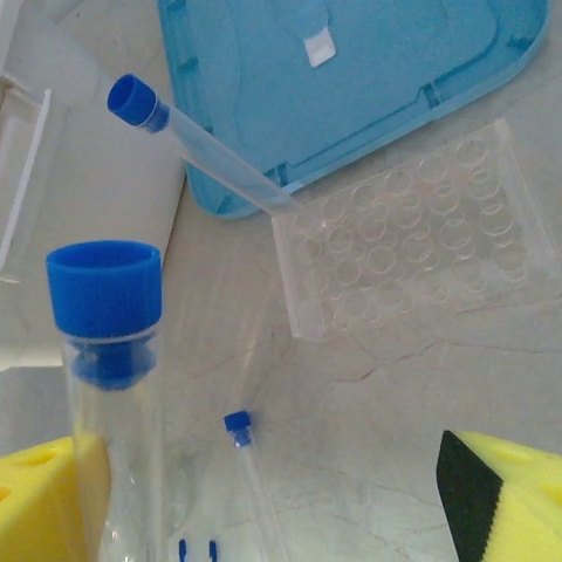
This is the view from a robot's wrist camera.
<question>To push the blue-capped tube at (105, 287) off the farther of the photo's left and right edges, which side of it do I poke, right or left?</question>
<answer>left</answer>
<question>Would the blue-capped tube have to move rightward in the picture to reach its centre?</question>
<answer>yes</answer>
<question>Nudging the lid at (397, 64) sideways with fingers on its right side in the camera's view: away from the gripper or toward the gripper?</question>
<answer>toward the gripper</answer>
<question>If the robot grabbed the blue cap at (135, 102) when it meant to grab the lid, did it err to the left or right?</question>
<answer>left</answer>
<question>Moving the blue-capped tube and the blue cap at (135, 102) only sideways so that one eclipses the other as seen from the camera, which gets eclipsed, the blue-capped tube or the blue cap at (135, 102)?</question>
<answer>the blue cap</answer>
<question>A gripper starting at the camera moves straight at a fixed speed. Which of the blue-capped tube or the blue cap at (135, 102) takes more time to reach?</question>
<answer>the blue cap</answer>
